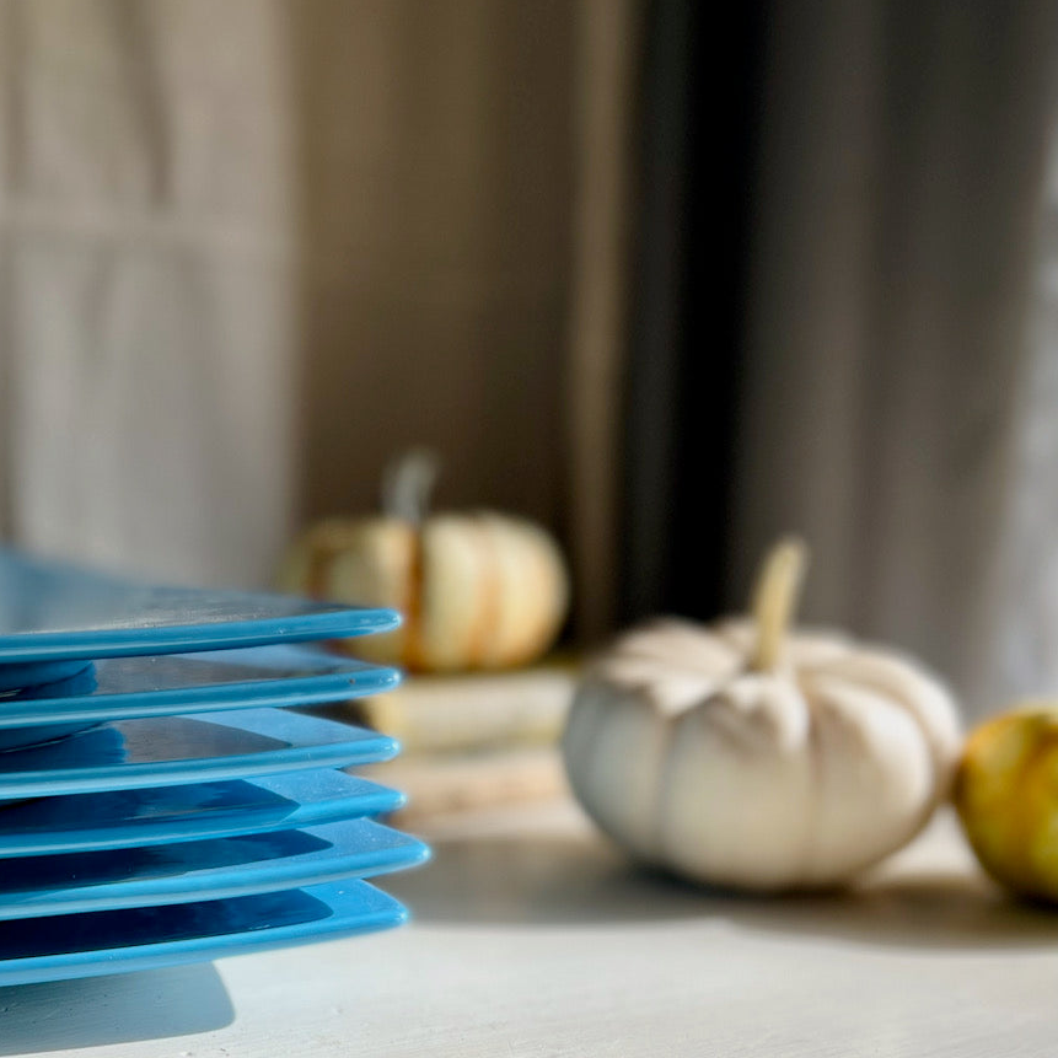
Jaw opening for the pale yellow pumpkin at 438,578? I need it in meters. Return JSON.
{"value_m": 0.079}
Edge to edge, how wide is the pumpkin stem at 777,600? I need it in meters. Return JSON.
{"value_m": 0.009}
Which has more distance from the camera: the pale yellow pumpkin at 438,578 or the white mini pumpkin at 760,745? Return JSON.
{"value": "pale yellow pumpkin"}
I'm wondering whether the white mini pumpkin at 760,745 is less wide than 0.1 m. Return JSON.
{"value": true}
